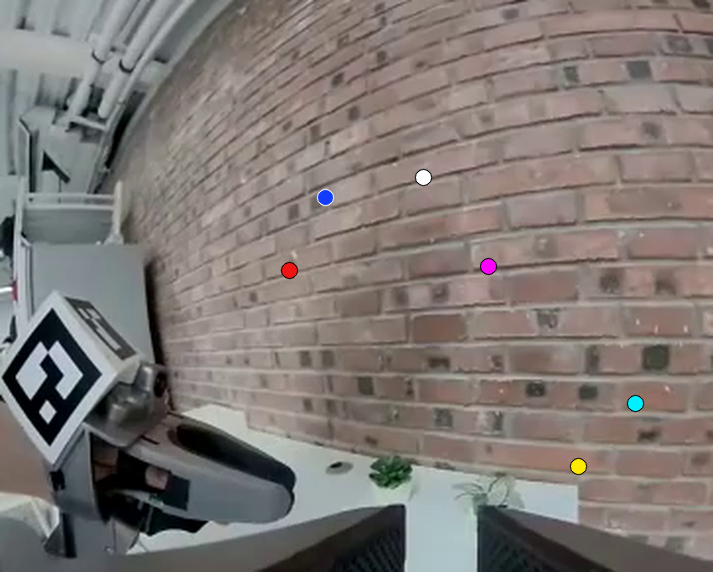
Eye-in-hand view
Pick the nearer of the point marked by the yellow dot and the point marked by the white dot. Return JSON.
{"estimate": "point marked by the yellow dot"}
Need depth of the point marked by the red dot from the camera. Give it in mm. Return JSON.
{"estimate_mm": 766}
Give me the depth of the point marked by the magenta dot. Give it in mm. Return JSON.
{"estimate_mm": 458}
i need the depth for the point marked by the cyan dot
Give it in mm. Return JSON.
{"estimate_mm": 290}
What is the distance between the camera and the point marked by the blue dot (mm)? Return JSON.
{"estimate_mm": 695}
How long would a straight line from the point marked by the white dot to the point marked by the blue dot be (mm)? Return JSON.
{"estimate_mm": 243}
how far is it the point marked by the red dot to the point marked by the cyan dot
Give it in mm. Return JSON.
{"estimate_mm": 776}
